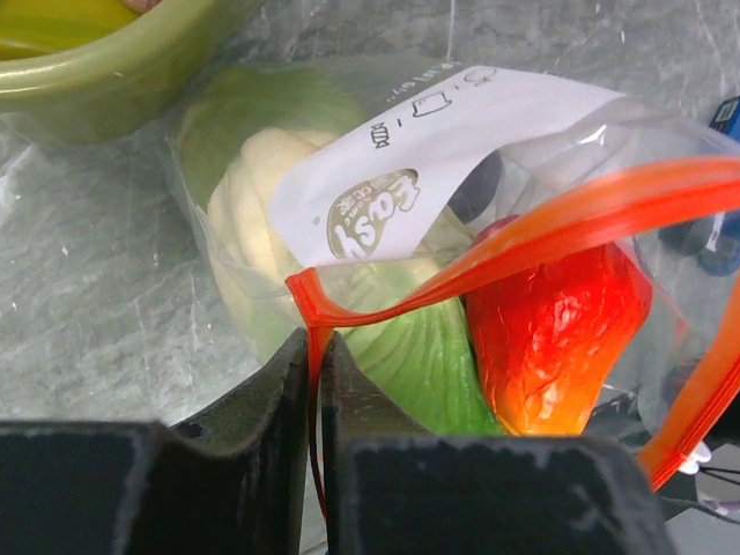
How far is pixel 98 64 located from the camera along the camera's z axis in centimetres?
11.8

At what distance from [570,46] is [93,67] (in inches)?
14.58

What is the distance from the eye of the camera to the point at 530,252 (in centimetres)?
10.9

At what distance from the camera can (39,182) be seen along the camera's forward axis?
25.5 centimetres

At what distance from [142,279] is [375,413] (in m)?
0.232

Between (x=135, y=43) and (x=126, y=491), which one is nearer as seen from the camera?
(x=126, y=491)

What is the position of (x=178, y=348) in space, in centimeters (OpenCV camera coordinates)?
(-11.2, 4.2, 28.6)

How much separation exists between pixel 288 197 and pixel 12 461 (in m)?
0.125

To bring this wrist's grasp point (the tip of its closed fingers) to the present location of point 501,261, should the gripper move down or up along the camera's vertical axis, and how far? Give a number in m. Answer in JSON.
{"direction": "up", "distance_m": 0.022}

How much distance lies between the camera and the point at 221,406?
88mm

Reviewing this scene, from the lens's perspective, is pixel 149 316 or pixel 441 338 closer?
pixel 441 338

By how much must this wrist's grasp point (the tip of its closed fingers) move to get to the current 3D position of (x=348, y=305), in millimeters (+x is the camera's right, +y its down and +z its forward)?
(9, -10, 7)

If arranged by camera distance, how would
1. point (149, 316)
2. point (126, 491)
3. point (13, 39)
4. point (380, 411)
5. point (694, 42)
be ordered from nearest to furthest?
point (126, 491) → point (380, 411) → point (13, 39) → point (149, 316) → point (694, 42)

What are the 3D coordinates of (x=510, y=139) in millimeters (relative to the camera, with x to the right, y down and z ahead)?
(36, -36, 132)

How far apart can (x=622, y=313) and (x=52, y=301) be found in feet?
0.884

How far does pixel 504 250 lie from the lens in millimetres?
112

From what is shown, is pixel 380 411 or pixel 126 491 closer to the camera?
pixel 126 491

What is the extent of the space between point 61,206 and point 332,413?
0.803 feet

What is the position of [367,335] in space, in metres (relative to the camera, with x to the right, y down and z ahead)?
(-0.001, 0.018, 0.153)

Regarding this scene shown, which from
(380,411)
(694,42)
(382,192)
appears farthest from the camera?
(694,42)

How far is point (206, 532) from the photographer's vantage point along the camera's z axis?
0.143 ft

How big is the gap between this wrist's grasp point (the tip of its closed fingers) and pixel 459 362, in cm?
4.7

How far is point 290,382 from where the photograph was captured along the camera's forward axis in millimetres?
100

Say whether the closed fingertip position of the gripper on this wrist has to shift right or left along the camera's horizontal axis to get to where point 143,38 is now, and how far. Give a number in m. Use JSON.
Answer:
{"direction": "left", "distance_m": 0.041}

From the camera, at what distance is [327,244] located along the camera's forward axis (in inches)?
5.83

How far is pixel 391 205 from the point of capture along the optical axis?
0.463 feet

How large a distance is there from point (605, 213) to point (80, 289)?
265mm
